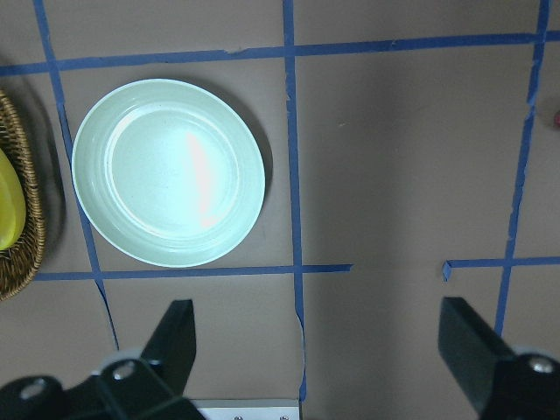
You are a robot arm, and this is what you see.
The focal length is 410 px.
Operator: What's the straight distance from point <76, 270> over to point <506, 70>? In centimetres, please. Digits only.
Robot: 51.7
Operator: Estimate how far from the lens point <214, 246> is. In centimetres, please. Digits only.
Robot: 45.2
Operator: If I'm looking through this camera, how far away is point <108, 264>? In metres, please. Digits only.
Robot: 0.483
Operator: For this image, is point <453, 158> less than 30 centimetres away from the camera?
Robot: No
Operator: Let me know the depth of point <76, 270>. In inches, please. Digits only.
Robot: 19.2
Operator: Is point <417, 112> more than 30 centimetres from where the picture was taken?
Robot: Yes
